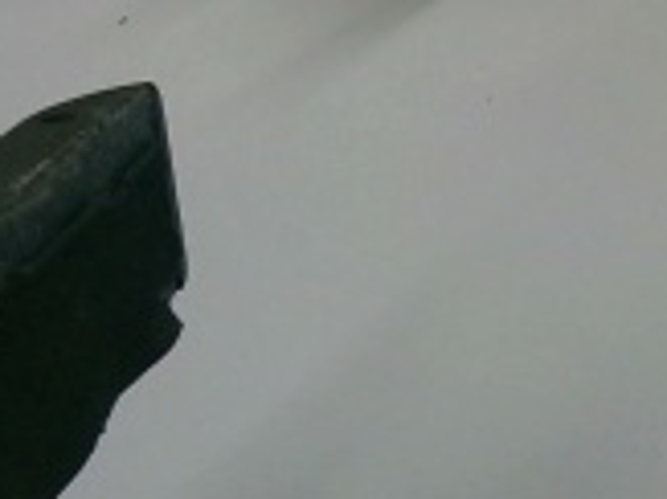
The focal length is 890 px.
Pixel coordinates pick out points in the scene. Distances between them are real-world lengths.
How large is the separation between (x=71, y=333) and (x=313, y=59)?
20.9cm

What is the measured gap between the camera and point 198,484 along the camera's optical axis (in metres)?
0.18

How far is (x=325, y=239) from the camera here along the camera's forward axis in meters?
0.22

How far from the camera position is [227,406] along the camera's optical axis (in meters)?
0.20

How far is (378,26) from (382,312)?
12.2 centimetres

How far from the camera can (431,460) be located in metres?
0.17

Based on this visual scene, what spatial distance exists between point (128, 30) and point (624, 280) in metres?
0.20

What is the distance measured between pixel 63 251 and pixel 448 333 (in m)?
0.12

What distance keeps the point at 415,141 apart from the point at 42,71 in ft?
0.46

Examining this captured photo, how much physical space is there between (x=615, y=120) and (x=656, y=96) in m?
0.01

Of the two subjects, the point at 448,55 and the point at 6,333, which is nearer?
the point at 6,333

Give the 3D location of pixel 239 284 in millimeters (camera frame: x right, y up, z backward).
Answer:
(-21, -8, -220)

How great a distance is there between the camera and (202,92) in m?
0.28

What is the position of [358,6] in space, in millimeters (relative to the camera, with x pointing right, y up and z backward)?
(8, 82, -299)

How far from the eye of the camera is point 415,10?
28.9 centimetres

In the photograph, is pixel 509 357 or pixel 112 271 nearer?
pixel 112 271

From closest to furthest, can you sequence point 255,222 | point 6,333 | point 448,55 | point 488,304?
point 6,333 → point 488,304 → point 255,222 → point 448,55

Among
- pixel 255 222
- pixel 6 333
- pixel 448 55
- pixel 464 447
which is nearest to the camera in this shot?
pixel 6 333

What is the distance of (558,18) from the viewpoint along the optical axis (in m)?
0.27

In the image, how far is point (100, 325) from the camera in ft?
0.29

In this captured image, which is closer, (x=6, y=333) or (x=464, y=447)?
(x=6, y=333)

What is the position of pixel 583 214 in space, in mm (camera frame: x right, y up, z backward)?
(59, 8, -207)

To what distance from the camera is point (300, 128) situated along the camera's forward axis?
0.845ft
